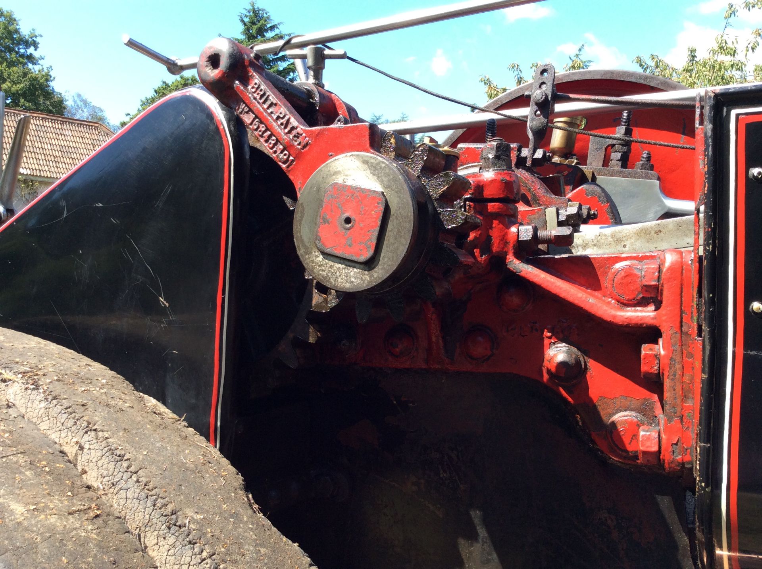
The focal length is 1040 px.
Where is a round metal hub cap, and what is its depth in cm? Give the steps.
Position in the image: (363, 224)
Endpoints: (305, 184), (423, 265)
Span in pixels = sqrt((423 - 305)**2 + (265 - 184)**2) = 143 px
True span ~ 13.4 cm
Depth = focal length * true span / span in pixels = 1040 * 13.4 / 143 = 97.5 cm
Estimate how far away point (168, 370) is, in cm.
111.3
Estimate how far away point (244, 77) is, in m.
1.11
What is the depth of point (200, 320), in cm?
108.9
